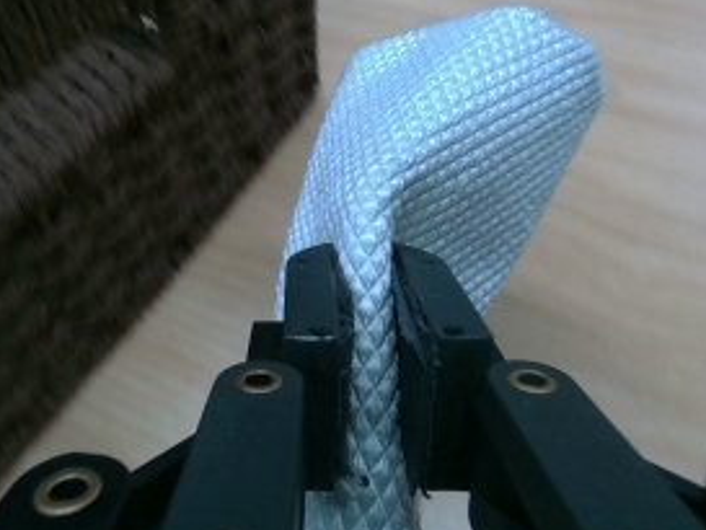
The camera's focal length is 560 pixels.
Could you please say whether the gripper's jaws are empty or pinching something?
Pinching something
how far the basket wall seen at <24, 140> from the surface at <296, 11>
5.0 inches
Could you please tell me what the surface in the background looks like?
It is a pale surface with a light wood grain.
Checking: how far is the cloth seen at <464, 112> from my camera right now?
4.2 inches
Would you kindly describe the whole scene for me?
A black gripper is holding a pale blue-grey piece of material with a raised diamond texture. A dark brown woven object, which looks like a basket, is on the left. Behind them is a light wood-grained surface.
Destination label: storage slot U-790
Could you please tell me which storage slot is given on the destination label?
U-790
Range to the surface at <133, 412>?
6.7 inches
